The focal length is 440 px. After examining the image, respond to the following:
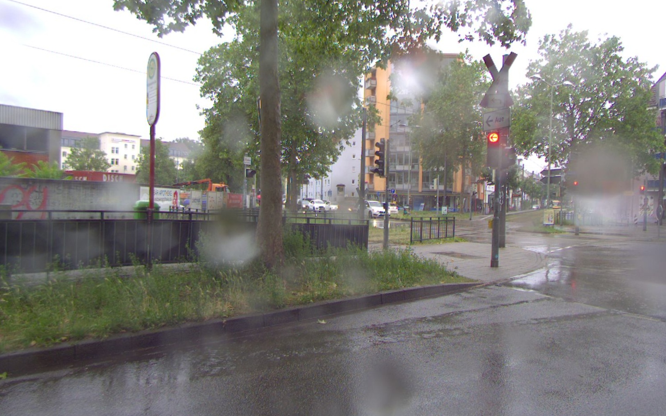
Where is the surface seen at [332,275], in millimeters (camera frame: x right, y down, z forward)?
(-6, 1048, 7198)

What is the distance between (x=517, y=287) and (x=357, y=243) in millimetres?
3156

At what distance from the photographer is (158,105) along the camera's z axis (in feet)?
23.8

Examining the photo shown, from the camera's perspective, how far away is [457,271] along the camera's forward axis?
9.07 meters

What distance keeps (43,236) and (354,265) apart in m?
4.90

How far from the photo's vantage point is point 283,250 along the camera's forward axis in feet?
24.1

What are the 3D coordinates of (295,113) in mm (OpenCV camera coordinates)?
(-2253, -5434, 26309)

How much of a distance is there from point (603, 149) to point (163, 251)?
3589 cm

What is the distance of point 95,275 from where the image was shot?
6392mm

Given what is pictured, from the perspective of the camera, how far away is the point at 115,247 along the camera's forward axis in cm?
693

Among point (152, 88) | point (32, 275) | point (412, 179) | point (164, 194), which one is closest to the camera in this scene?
point (32, 275)

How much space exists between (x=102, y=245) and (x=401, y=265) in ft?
17.4

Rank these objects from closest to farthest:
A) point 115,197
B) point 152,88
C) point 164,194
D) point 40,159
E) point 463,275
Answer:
1. point 152,88
2. point 463,275
3. point 40,159
4. point 115,197
5. point 164,194

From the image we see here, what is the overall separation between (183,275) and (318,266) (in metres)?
2.17

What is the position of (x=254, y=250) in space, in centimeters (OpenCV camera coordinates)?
(-122, 64, 685)

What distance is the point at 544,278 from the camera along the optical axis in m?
26.3

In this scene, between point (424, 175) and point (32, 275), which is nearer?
point (32, 275)

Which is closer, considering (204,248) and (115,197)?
(204,248)

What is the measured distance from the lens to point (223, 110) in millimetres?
25400

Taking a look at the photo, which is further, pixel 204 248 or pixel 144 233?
pixel 144 233

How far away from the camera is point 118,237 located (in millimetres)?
6955

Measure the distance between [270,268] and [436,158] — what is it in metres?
51.8

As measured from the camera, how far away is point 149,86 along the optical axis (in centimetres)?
732
